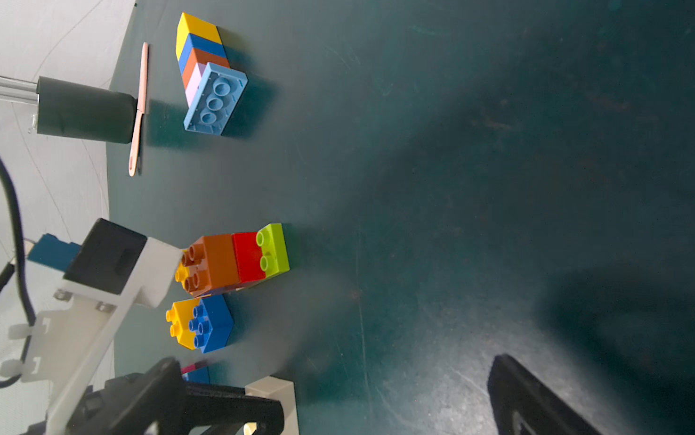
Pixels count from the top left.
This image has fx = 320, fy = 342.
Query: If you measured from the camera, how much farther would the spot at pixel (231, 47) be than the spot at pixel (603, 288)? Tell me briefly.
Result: 15.9 centimetres farther.
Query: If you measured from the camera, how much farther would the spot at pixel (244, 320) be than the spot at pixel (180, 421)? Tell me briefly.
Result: 15.3 centimetres farther.
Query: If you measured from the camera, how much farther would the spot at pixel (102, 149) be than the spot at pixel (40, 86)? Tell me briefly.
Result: 31.3 centimetres farther.
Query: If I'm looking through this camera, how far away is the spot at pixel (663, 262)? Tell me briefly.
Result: Estimated at 9.7 centimetres.
